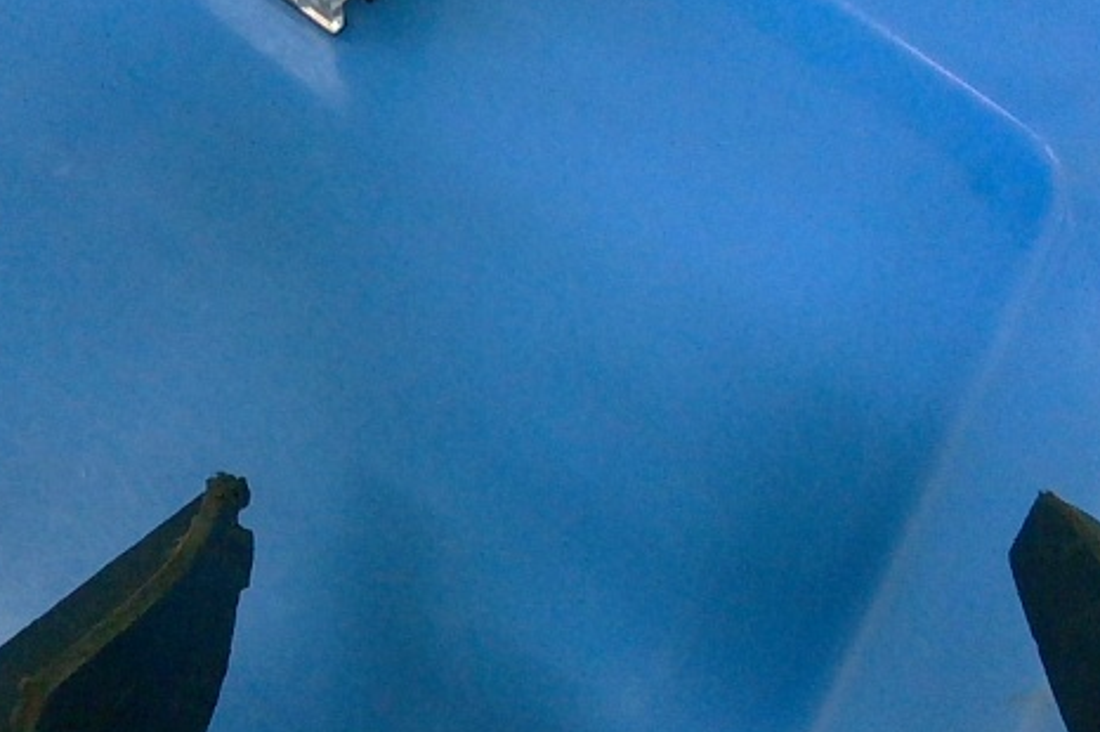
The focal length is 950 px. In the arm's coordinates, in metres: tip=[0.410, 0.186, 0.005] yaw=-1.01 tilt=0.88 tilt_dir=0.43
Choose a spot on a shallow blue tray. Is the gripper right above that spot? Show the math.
Shallow blue tray: at (791, 194)
Spot straight below the gripper: (566, 563)
Error right in the image ≈ 0.038 m
Error up in the image ≈ 0.062 m
Image right, in the arm's axes = (cos(yaw), sin(yaw)) = (cos(-1.01), sin(-1.01)) = (0.532, -0.847)
Image up, in the arm's axes = (-sin(yaw), cos(yaw)) = (0.847, 0.532)
Move = error right × image right + error up × image up = 0.038 × (0.532, -0.847) + 0.062 × (0.847, 0.532) = (0.073, 0.001) m
Target = tip + move = (0.410, 0.186) + (0.073, 0.001) = (0.483, 0.187) m
Distance to move = √(0.073² + 0.001²) = 0.073 m
Lined up (within 0.02 m)? 0.073 ≥ 0.02, so no
